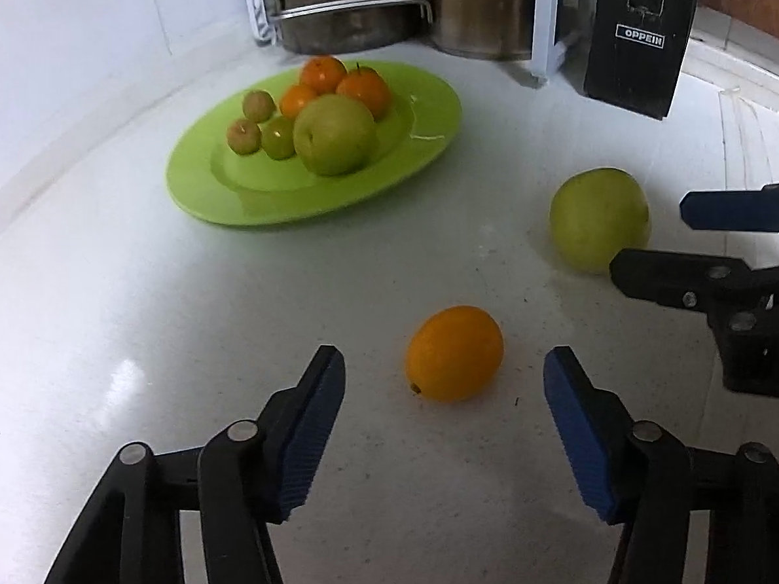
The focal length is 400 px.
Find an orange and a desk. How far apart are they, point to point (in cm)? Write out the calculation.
Orange: at (454, 353), depth ≈ 13.2 cm
Desk: at (122, 328), depth ≈ 16.6 cm
Gap across the image ≈ 18.2 cm
Depth gap = 16.6 − 13.2 = 3.4 cm
Total distance = √(gap across the image² + depth gap²) = √(18.2² + 3.4²) = 18.5 cm
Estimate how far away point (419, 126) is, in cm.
26.5
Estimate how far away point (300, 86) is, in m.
0.278
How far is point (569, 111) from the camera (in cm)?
30.4
